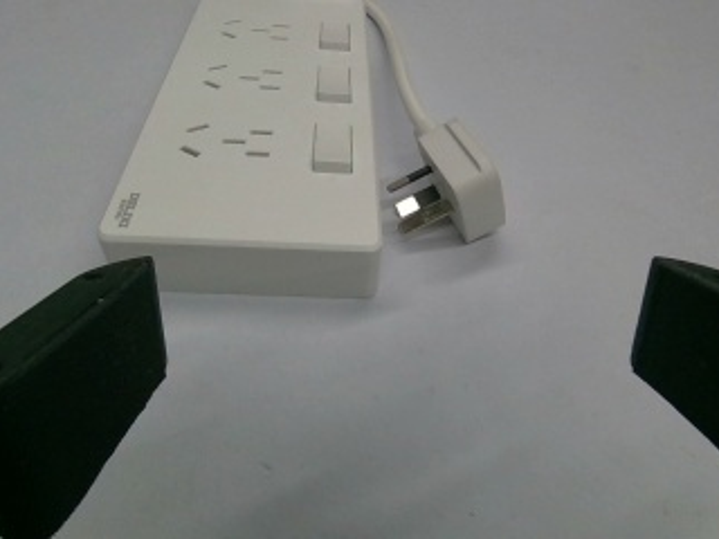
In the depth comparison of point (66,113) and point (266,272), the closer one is point (266,272).
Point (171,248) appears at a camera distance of 15 centimetres.
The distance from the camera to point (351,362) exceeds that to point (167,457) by 2 centimetres.
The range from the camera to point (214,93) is 19 centimetres.
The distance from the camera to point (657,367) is 9 centimetres.
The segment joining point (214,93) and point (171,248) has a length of 8 centimetres.
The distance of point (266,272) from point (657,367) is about 11 centimetres.
